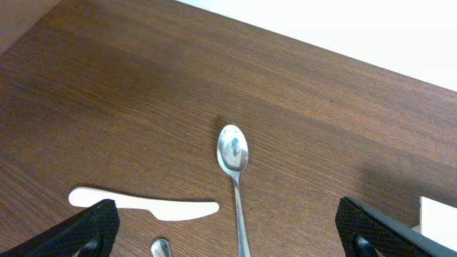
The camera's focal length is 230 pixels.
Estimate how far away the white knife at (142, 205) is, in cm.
27.4
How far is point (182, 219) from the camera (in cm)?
27.3
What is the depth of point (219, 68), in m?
0.376
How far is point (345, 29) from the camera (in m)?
0.371
